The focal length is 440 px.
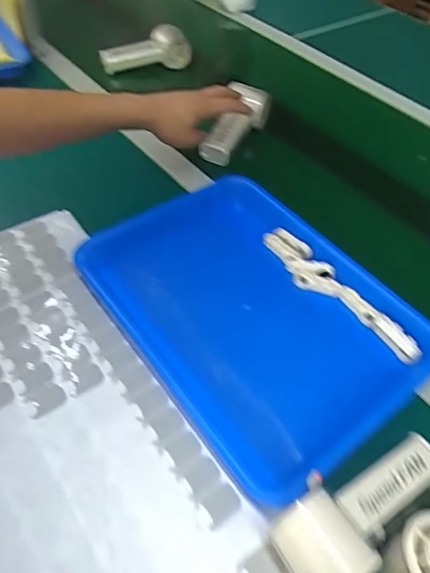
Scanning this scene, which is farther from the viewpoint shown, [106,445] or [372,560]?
[106,445]

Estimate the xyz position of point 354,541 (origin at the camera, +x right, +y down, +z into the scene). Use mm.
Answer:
(96, 176, 301)

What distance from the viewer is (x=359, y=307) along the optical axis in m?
0.479

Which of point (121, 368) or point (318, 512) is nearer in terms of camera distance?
point (318, 512)

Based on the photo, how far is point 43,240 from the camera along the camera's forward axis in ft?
1.677

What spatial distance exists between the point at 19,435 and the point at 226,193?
35.6 cm

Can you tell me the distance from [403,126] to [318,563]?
72.3 centimetres

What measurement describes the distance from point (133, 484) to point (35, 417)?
0.106 metres

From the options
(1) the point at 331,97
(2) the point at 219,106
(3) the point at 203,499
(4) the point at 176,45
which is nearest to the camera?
(3) the point at 203,499

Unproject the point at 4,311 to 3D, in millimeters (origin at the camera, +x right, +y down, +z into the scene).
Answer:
(-217, 26, 449)

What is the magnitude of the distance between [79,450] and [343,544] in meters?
0.216

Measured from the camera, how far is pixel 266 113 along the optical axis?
0.730 meters

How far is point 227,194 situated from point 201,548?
38.7 cm

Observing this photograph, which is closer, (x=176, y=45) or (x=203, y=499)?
(x=203, y=499)

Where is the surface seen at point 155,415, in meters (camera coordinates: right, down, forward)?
(-0.052, 0.114, 0.386)

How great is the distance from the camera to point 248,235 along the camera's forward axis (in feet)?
1.755

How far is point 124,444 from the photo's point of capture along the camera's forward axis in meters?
0.370

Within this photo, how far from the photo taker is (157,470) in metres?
0.358

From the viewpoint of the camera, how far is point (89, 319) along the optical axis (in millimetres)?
447

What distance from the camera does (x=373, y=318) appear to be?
0.464 metres

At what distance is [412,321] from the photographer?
17.69 inches

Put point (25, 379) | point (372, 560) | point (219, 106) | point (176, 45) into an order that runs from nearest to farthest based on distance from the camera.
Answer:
point (372, 560) → point (25, 379) → point (219, 106) → point (176, 45)

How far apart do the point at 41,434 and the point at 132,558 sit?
4.98 inches
